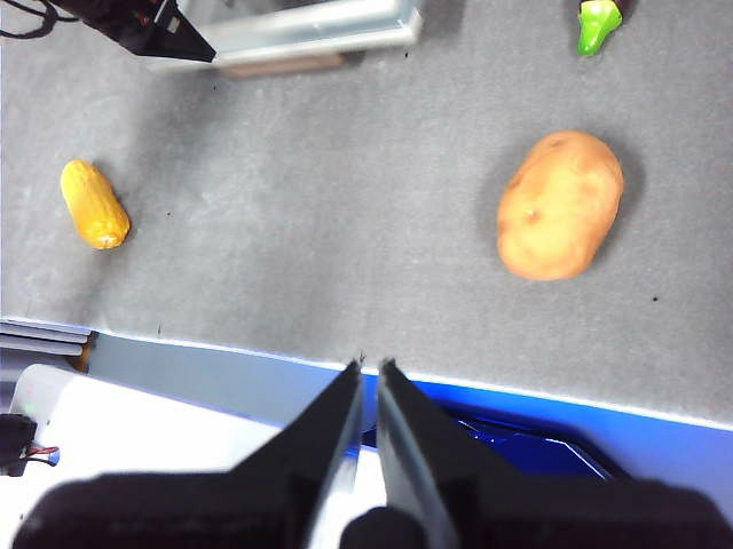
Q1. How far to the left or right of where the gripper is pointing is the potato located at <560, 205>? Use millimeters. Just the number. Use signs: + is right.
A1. 102

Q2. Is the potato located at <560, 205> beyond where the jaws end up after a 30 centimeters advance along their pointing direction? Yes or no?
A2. no

